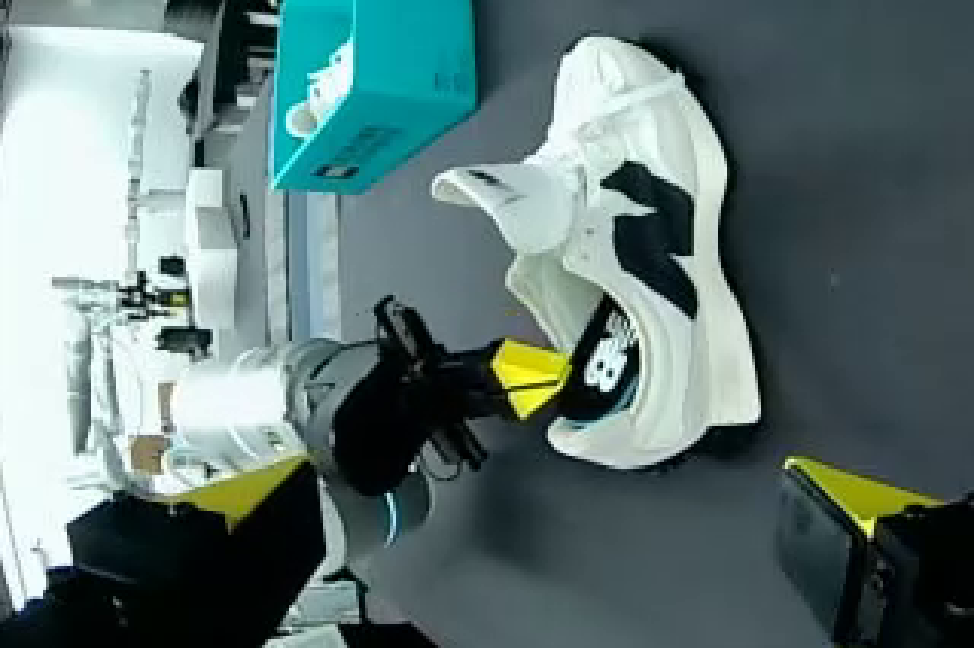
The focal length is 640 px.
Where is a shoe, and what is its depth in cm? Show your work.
Location: (610, 217)
Edge pixels: (517, 300), (719, 206)
Span in the image = √((719 − 517)² + (300 − 206)²) = 223 px
Real span ≈ 13.5 cm
Depth = focal length × real span / span in the image = 640 × 13.5 / 223 = 38.7 cm
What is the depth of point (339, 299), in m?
1.023
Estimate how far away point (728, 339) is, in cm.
36.6
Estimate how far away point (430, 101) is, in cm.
62.4
